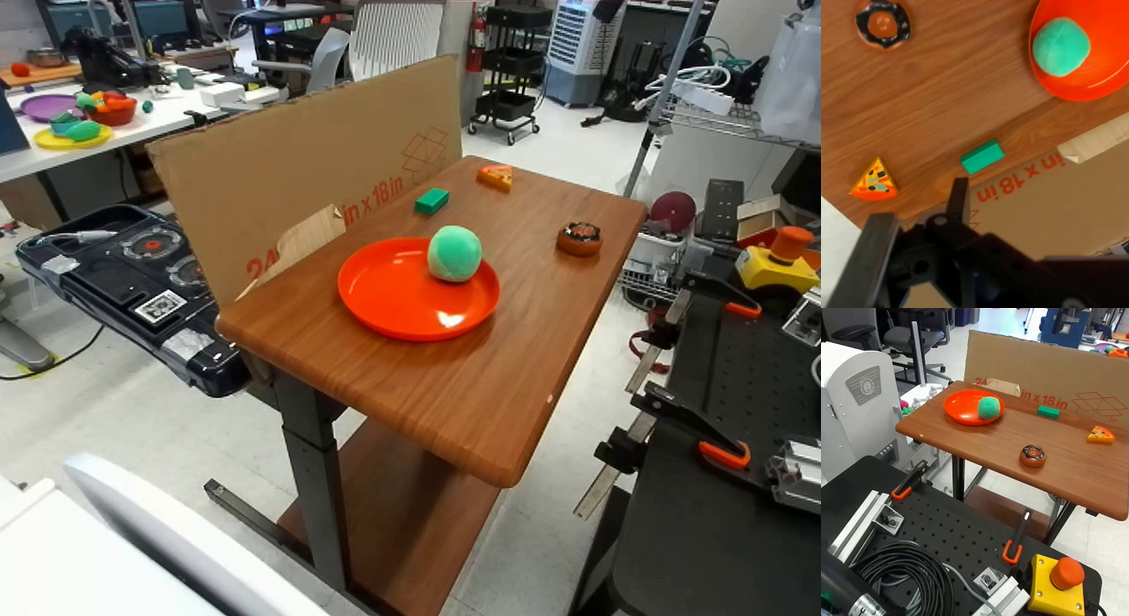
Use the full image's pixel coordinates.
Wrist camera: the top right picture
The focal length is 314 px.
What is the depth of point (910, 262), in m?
0.109
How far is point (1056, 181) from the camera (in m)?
0.480
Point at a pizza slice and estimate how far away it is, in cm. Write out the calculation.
Position in the image: (875, 183)
Endpoints: (863, 174), (890, 197)
Apparent size = √((890 − 863)² + (197 − 174)²) = 35 px
Real size ≈ 5.1 cm
Depth = focal length × real size ÷ apparent size = 314 × 5.1 ÷ 35 = 45.8 cm
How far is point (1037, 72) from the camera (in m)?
0.402
